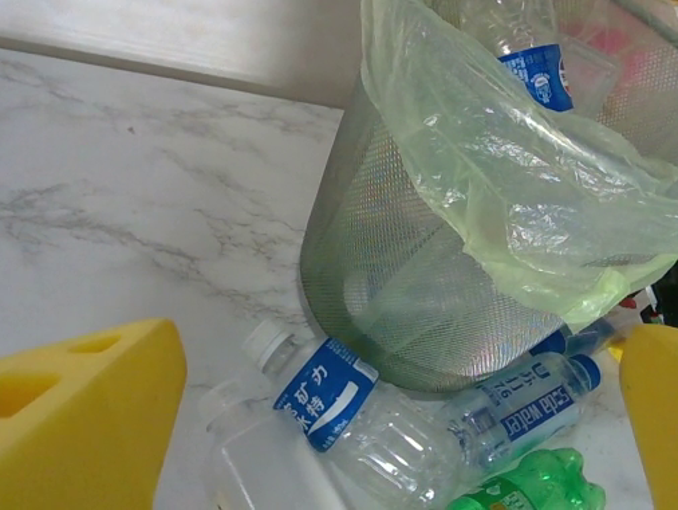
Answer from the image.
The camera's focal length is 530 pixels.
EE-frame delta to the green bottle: 10 cm right; 28 cm down; 14 cm forward
